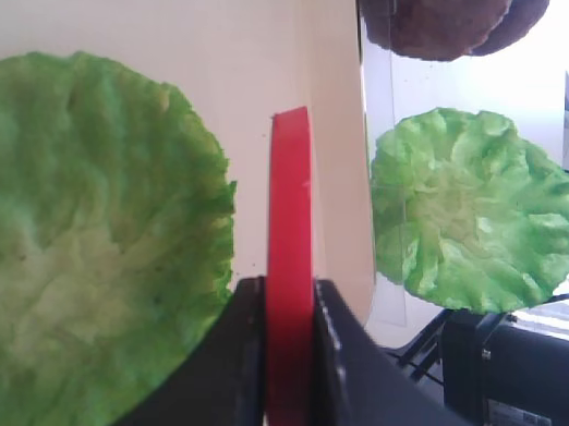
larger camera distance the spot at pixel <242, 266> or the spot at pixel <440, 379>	The spot at pixel <440, 379>
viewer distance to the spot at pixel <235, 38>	21.0 centimeters
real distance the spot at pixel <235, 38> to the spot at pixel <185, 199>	7.6 centimeters
